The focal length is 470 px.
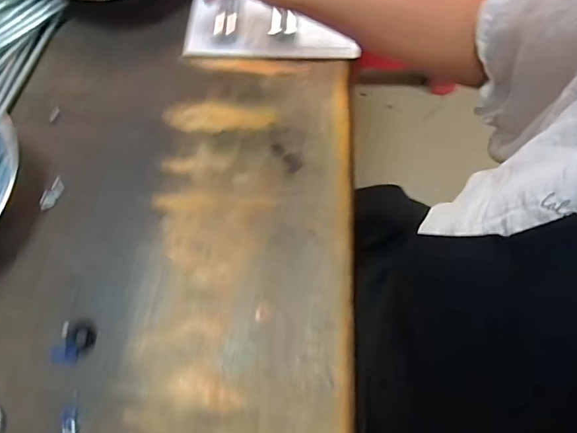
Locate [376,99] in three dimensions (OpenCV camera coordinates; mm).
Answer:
(262, -361, 1418)

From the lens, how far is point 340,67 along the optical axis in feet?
1.920

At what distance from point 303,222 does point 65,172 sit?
0.279 m

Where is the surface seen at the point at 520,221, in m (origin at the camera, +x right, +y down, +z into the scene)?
(0.126, 0.001, 0.268)

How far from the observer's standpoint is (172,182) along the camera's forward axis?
1.718 feet

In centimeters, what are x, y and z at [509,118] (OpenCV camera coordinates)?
(19.1, -8.7, 41.7)

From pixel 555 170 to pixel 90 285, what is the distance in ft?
1.380

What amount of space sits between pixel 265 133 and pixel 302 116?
50mm

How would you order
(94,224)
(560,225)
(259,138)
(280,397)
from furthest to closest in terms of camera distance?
(259,138)
(94,224)
(280,397)
(560,225)

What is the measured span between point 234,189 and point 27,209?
23.1 cm

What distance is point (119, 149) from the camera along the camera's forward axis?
542mm

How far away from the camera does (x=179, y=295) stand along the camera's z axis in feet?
1.570

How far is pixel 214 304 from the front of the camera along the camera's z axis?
475 mm

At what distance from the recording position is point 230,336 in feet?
1.526

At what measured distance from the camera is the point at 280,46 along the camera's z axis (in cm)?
59.0

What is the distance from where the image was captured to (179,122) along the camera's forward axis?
0.556 metres

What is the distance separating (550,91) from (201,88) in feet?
1.261

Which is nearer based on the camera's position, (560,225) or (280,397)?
(560,225)

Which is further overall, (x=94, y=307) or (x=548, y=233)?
(x=94, y=307)

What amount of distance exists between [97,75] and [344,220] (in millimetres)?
369

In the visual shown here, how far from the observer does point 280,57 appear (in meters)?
0.588

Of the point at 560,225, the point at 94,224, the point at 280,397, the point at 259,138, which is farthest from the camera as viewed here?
the point at 259,138

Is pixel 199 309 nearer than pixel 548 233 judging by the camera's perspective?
No
